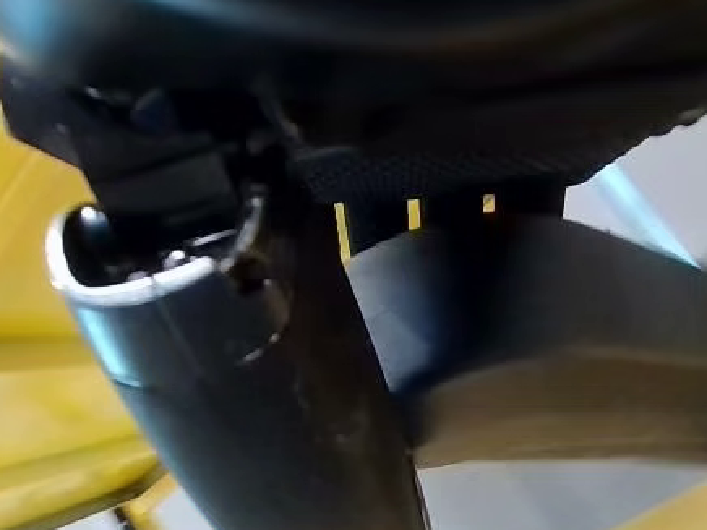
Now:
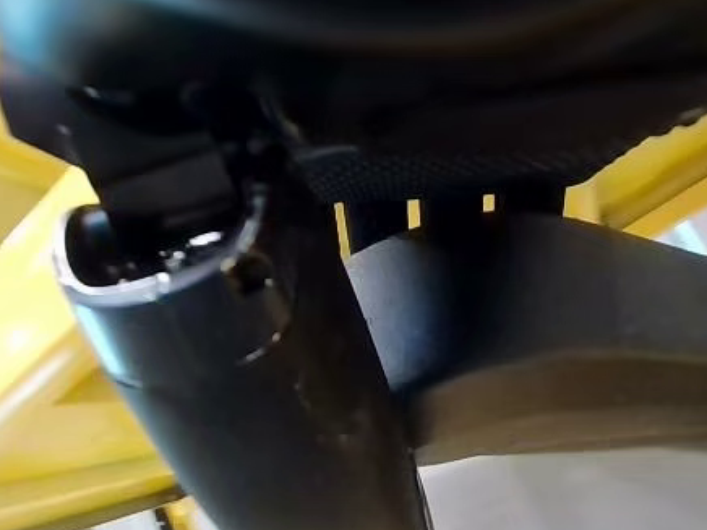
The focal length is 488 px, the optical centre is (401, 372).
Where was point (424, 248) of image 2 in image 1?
on the gripper
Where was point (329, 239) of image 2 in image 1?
on the gripper
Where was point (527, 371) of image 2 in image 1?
on the gripper
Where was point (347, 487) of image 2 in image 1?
on the gripper
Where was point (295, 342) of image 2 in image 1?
on the gripper
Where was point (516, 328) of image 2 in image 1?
on the gripper
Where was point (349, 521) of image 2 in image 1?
on the gripper
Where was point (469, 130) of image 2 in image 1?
on the gripper
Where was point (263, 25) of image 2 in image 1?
on the gripper
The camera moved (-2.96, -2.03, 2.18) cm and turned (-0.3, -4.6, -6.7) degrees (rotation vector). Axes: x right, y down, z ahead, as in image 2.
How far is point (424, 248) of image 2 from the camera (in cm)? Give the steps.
In image 1: it moves with the camera, so can't triangulate
Depth by eye: about 8.7 cm
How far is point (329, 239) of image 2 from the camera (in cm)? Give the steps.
In image 1: it moves with the camera, so can't triangulate
Depth by eye: about 6.0 cm
